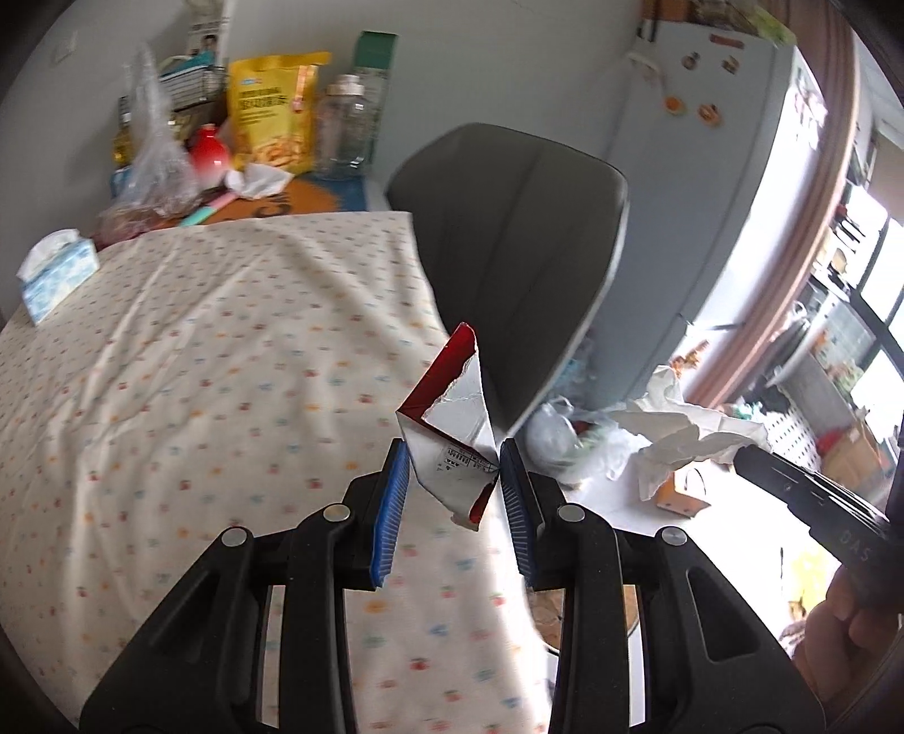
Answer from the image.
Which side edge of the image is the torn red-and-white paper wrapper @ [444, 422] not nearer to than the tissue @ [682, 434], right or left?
Right.
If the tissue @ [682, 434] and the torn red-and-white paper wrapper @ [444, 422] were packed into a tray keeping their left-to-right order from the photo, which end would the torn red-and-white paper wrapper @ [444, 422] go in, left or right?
Left.
